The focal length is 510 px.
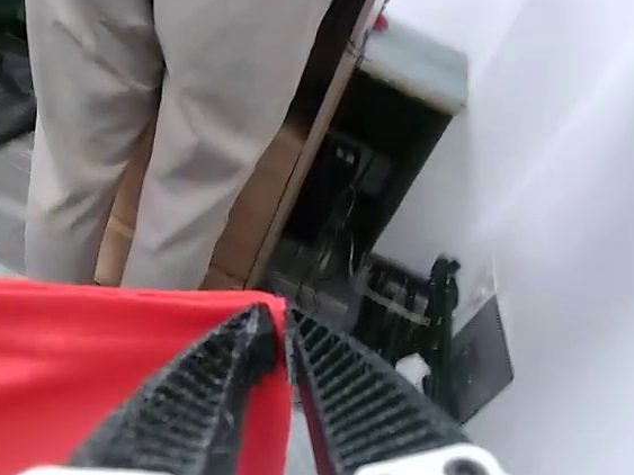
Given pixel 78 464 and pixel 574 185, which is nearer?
pixel 78 464

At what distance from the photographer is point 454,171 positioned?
1.321 meters

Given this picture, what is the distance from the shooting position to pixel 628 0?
38.73 inches

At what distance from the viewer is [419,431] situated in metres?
0.088

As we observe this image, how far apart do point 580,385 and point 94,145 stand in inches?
30.85

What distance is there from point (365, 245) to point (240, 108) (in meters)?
0.826

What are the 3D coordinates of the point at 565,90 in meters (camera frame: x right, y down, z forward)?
(0.529, -0.313, 1.098)

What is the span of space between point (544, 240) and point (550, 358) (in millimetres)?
259

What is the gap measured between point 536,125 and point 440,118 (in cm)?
22.0

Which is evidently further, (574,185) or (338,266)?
(338,266)

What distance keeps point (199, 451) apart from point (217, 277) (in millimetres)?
998

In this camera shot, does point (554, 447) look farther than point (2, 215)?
No

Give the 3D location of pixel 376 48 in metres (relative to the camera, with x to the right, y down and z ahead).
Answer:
(0.128, -0.404, 1.097)

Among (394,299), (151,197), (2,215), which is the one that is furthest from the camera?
(394,299)

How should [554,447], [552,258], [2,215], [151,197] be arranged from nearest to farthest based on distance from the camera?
[151,197] < [554,447] < [552,258] < [2,215]

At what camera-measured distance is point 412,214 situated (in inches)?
56.21

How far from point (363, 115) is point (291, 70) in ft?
1.838

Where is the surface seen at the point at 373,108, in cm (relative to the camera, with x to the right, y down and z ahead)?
(12.6, -29.0, 114.9)

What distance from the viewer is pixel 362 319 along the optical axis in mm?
1267

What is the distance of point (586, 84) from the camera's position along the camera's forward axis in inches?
41.57

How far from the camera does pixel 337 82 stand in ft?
2.882

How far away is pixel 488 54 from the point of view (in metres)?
1.255

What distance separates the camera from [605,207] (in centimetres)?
90.8
